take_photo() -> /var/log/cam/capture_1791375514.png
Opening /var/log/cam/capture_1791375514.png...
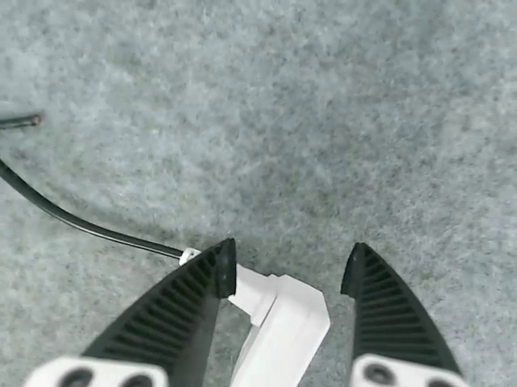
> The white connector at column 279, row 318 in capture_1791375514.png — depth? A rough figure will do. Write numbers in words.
Thirteen centimetres
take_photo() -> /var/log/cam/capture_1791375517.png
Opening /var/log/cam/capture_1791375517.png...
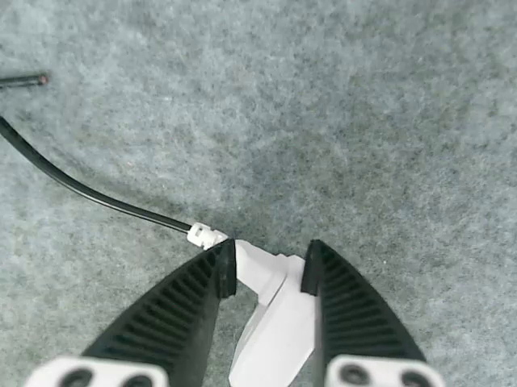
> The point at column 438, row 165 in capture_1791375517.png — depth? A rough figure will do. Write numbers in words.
Fourteen centimetres
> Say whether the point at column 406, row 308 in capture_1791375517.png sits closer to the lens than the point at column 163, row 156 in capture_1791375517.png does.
No
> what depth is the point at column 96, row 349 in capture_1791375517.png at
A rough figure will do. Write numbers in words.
Eight centimetres
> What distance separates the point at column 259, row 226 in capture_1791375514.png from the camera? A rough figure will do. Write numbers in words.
Fifteen centimetres
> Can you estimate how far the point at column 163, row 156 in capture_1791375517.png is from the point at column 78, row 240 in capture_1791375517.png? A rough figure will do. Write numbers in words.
Five centimetres
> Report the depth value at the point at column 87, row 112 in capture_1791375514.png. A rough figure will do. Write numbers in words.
Thirteen centimetres
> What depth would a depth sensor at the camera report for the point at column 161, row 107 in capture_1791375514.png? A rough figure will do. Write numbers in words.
Thirteen centimetres
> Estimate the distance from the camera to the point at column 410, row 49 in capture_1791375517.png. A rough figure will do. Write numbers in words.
Thirteen centimetres
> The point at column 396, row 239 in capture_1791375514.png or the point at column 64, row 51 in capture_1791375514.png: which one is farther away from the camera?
The point at column 396, row 239 in capture_1791375514.png
